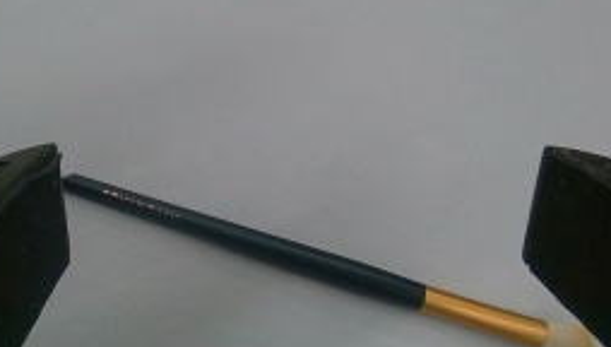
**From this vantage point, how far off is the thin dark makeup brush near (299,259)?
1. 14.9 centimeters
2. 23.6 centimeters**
1

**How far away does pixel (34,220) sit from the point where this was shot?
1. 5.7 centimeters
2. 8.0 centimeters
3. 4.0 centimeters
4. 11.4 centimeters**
2

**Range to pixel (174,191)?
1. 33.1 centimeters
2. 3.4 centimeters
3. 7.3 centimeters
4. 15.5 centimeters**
4

